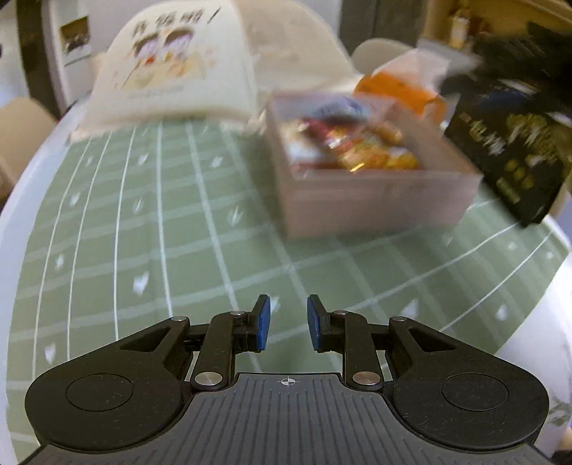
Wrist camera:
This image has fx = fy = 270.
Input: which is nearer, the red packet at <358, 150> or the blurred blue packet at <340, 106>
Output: The red packet
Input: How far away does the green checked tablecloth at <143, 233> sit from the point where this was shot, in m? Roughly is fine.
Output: About 0.23 m
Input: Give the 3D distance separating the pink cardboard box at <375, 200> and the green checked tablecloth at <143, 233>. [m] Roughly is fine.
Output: About 0.21 m
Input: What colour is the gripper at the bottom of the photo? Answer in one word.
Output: Black
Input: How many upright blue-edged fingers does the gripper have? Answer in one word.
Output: Two
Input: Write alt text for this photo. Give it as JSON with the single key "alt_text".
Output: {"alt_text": "A robot gripper faces an open pink box of colourful packets on a green checked tablecloth, with a cream item printed with cartoon figures behind it."}
